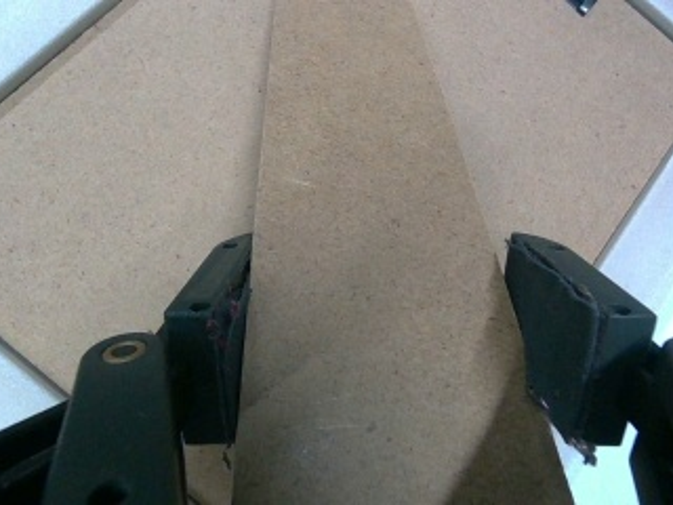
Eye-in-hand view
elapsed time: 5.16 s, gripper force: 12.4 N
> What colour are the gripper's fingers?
The gripper's fingers are black.
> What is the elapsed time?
The elapsed time is 5.16 s.
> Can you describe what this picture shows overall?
Two dark gripper fingers reach in from the lower left and lower right, on either side of a long, flat brown board. Behind it is another brown, speckled surface, with pale edges showing at the corners of the view.
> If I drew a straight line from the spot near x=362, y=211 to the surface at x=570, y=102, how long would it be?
10.5 cm.
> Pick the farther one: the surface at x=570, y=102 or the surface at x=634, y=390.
The surface at x=570, y=102.
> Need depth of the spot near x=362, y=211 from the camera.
9.0 cm.
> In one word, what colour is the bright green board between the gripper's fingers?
Brown
